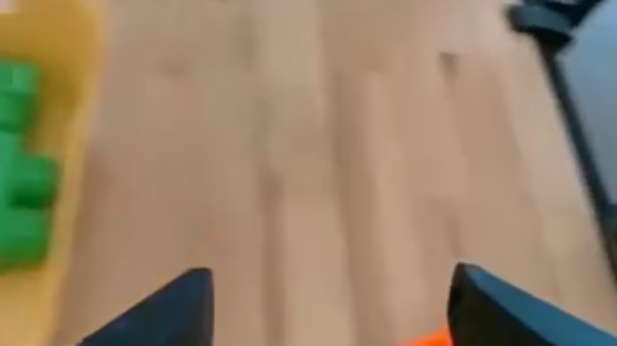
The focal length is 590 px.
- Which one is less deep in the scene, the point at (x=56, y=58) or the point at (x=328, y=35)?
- The point at (x=56, y=58)
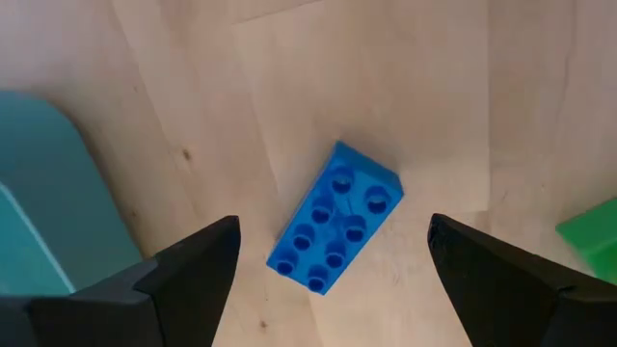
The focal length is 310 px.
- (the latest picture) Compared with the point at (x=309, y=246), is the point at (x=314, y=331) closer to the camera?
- No
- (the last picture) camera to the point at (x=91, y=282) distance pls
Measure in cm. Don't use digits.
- Thirteen centimetres
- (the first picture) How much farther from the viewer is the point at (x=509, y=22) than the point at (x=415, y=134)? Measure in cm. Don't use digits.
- Ten centimetres
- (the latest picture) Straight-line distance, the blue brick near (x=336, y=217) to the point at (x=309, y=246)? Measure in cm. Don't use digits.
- Two centimetres
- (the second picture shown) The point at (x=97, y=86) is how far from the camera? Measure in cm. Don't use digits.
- Fifteen centimetres
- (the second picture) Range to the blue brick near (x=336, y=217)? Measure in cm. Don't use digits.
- Fourteen centimetres
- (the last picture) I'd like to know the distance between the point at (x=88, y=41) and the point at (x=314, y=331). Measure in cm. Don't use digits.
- Nineteen centimetres
